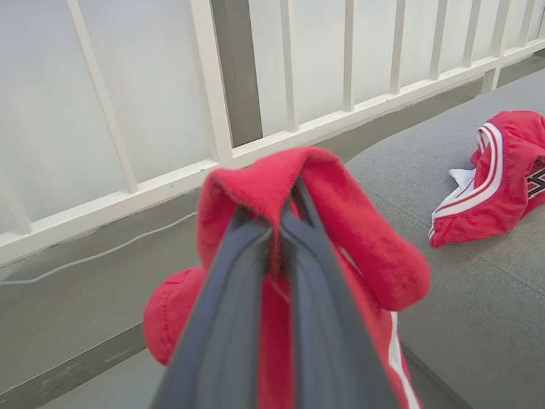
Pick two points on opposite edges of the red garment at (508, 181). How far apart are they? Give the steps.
Physical span ~ 12.7 cm
Edge pixels: (479, 128), (526, 214)
Apparent span = sqrt((526 - 479)**2 + (214 - 128)**2) = 98 px
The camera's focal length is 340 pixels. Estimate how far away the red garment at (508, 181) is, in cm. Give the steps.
Depth = focal length * physical span / apparent span = 340 * 12.7 / 98 = 44.1 cm
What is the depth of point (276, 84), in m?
1.04
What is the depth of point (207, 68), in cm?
67.4
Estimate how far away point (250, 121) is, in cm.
102.3
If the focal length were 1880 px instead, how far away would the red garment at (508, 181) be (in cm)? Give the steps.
Depth = focal length * physical span / apparent span = 1880 * 12.7 / 98 = 243.6 cm
